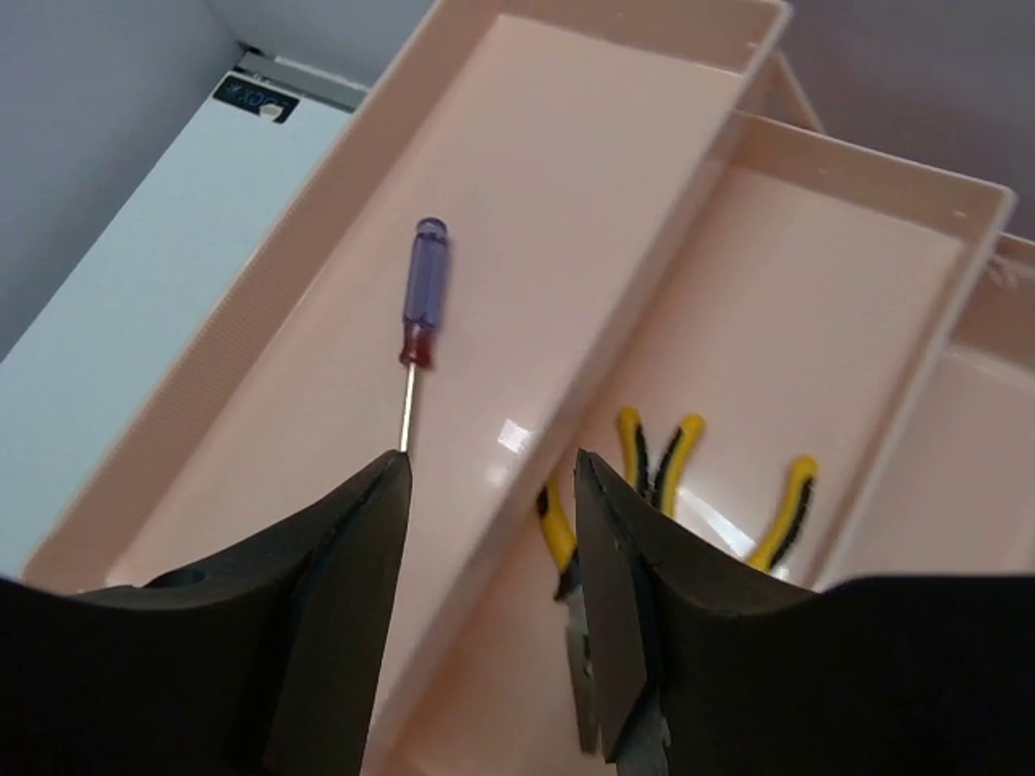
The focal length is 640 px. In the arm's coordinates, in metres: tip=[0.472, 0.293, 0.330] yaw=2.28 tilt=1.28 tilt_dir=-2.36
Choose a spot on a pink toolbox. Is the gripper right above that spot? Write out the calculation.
Pink toolbox: at (882, 267)
Going straight down, the gripper lands at: (564, 544)
Error right in the picture: about 0.161 m
Error up in the picture: about 0.148 m
Picture right, in the arm's axes = (cos(yaw), sin(yaw)) = (cos(2.28), sin(2.28)) = (-0.651, 0.759)
Picture up, in the arm's axes = (-sin(yaw), cos(yaw)) = (-0.759, -0.651)
Move = error right * picture right + error up * picture up = 0.161 * (-0.651, 0.759) + 0.148 * (-0.759, -0.651) = (-0.217, 0.026) m
Goal = tip + move = (0.472, 0.293) + (-0.217, 0.026) = (0.255, 0.319) m
Length of the move = sqrt((-0.217)^2 + 0.026^2) = 0.219 m
Lined up (within 0.02 m)? 0.219 >= 0.02, so no
